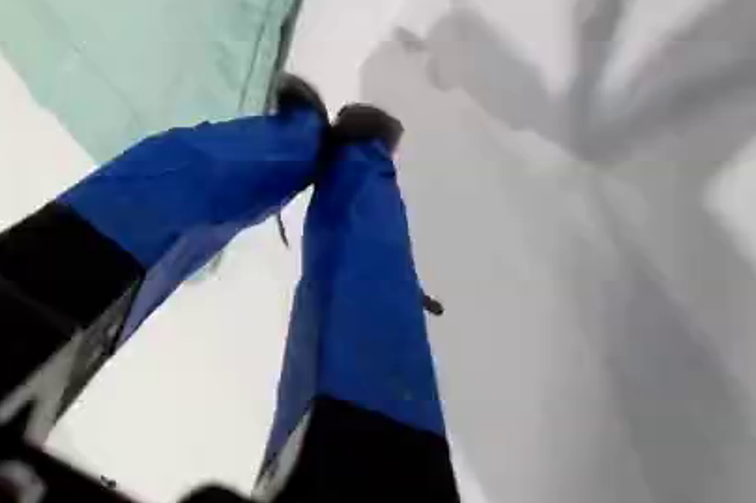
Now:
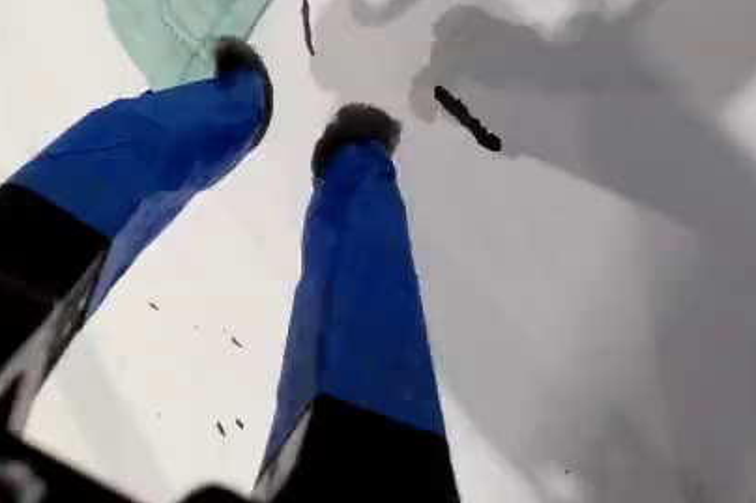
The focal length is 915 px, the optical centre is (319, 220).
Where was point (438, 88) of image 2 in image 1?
hidden
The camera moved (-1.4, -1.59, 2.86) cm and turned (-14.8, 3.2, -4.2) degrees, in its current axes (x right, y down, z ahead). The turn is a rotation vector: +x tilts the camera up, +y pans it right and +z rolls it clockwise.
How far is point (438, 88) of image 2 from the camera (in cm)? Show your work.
In image 1: hidden, so can't triangulate
Depth by eye ≈ 16.3 cm
